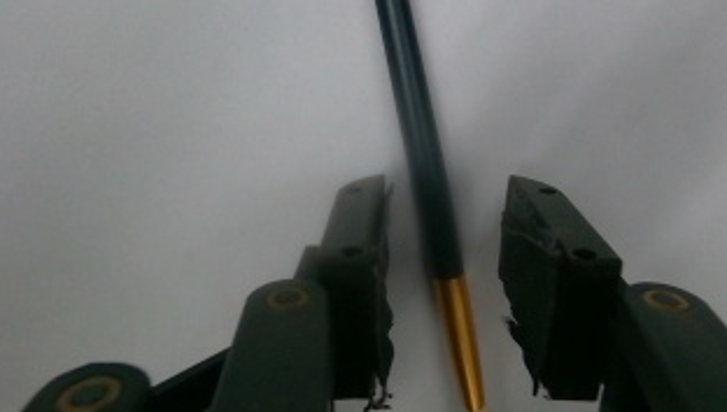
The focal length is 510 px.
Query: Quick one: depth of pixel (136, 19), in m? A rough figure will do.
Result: roughly 0.11 metres
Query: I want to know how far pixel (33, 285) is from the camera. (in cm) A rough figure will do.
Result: roughly 12 centimetres
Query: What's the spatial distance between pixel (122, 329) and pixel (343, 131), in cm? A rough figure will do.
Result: roughly 7 centimetres
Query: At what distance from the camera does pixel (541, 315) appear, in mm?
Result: roughly 74 millimetres
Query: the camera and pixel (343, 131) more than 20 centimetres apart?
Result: no
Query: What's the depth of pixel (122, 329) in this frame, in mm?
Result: roughly 124 millimetres
